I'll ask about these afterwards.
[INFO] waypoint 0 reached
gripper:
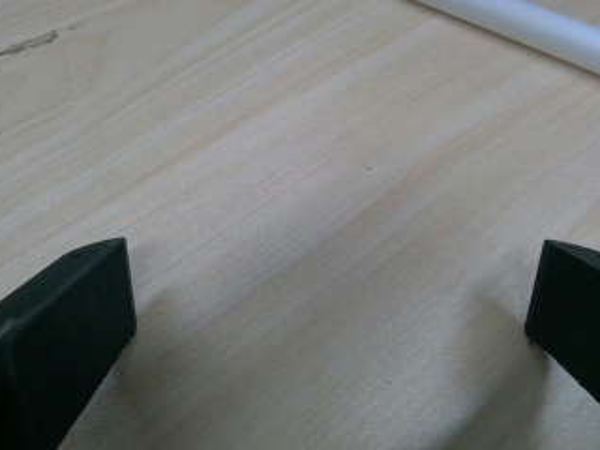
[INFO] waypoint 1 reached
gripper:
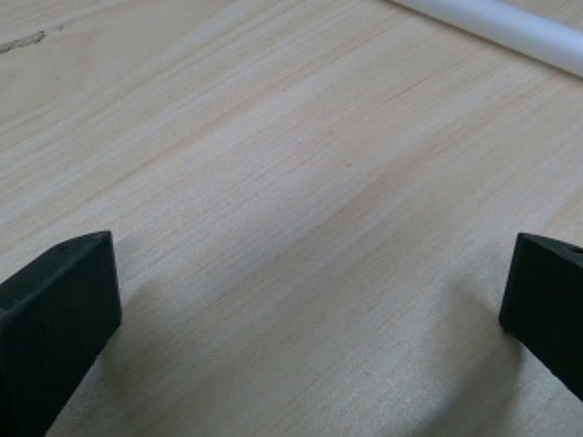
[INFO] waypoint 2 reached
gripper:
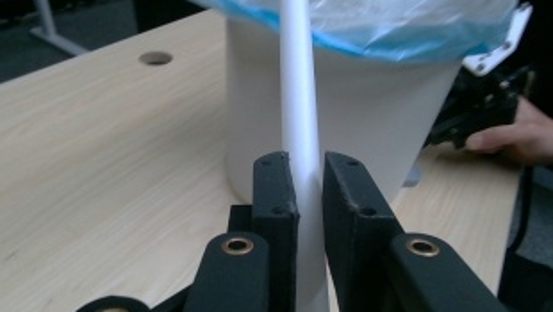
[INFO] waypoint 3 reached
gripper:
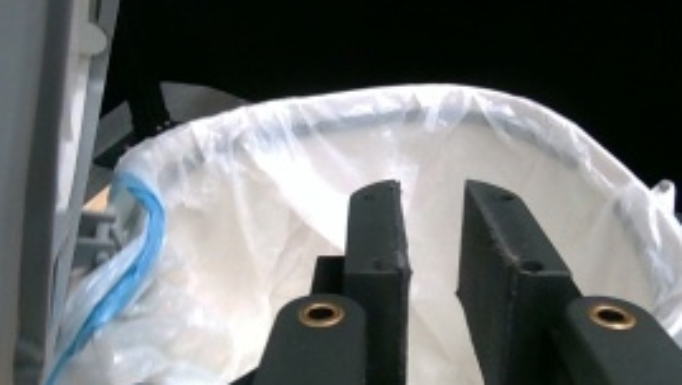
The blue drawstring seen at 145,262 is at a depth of 181mm.
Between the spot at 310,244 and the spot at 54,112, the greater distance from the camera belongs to the spot at 310,244.
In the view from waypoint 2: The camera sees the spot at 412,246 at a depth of 73mm.
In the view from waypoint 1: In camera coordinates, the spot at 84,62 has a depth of 133mm.
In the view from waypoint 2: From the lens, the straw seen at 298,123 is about 125mm away.
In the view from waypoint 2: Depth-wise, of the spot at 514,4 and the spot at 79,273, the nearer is the spot at 514,4.
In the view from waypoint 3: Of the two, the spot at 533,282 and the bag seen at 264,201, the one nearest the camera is the spot at 533,282.
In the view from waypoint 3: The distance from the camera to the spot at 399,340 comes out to 80mm.
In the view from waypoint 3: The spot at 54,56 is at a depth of 62mm.
